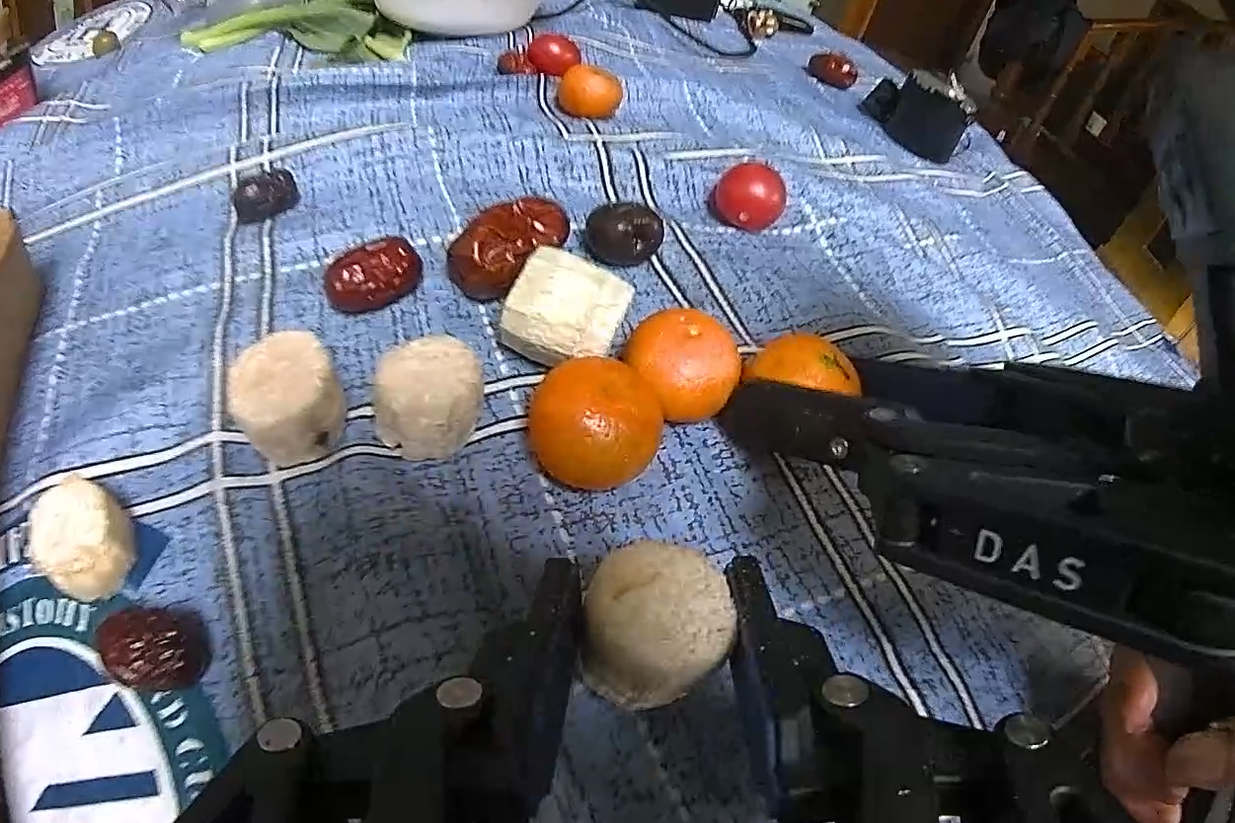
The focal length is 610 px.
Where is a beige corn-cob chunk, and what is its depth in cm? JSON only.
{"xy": [657, 622], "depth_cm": 9.9}
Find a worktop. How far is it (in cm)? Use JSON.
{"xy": [902, 266], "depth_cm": 26.2}
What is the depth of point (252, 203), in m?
0.180
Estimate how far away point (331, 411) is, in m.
0.135
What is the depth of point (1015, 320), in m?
0.266
